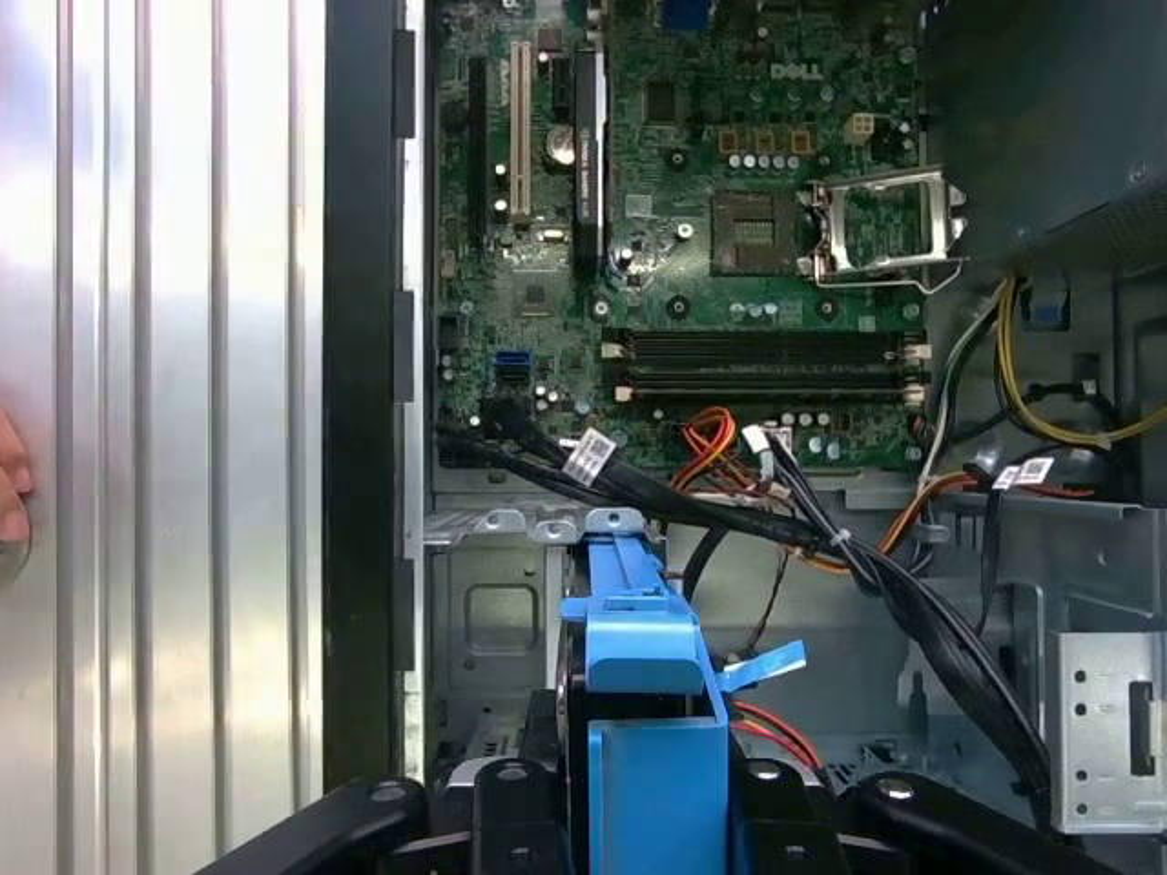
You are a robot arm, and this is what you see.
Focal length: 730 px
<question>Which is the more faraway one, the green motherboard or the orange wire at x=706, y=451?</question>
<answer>The green motherboard.</answer>
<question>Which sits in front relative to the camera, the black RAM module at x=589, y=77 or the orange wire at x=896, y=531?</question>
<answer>The black RAM module.</answer>
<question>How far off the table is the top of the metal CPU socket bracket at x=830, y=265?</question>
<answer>1.5 in.</answer>
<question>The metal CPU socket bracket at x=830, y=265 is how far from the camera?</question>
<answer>14.2 in.</answer>
